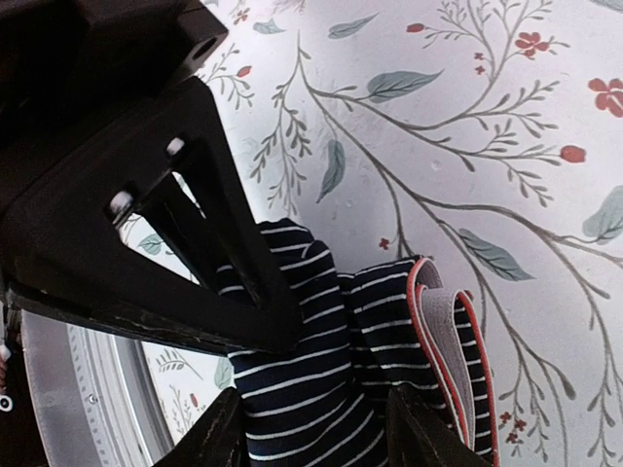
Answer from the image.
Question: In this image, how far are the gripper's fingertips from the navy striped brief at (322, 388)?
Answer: Roughly 1.0 cm.

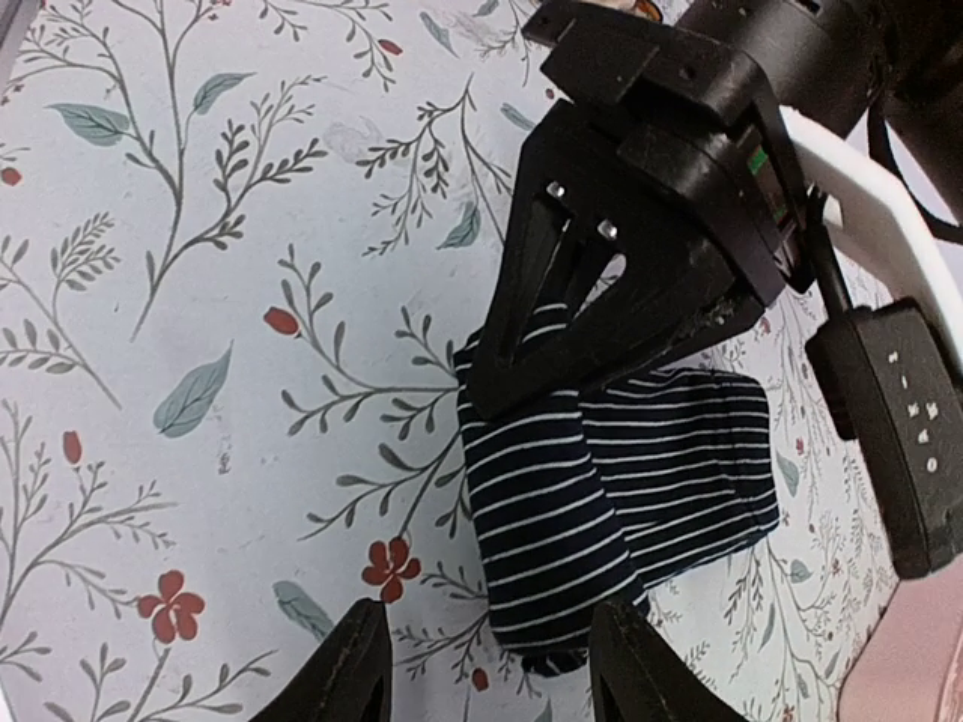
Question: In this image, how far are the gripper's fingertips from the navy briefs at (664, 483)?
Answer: Roughly 10.5 cm.

